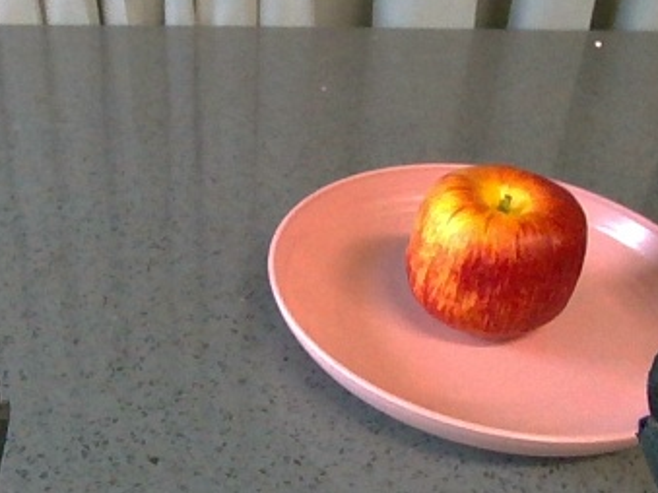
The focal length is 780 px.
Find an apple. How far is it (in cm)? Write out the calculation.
Position in the image: (497, 243)
Opposite edges: (414, 227), (578, 276)
Apparent size = sqrt((578 - 414)**2 + (276 - 227)**2) = 171 px
Actual size ~ 6.7 cm
Depth = focal length * actual size / apparent size = 780 * 6.7 / 171 = 30.6 cm
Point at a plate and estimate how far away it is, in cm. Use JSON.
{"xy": [561, 389], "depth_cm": 30.3}
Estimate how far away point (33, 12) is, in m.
0.73
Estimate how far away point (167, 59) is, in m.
0.66
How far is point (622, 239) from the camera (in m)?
0.38
